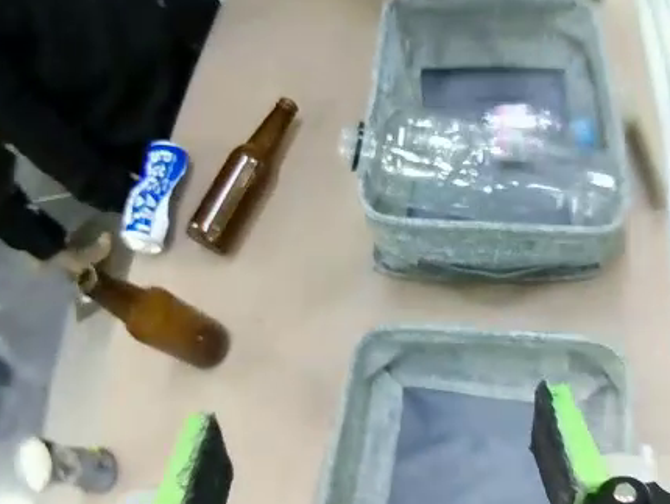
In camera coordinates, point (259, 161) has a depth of twenty-four inches.
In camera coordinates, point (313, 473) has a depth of nineteen inches.
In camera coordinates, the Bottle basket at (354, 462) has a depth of eighteen inches.
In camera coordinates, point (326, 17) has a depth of twenty-nine inches.
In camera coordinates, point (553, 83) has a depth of twenty-two inches.
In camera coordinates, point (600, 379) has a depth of seventeen inches.
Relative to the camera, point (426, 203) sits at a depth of eighteen inches.
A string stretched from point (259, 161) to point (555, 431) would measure twenty-one inches.
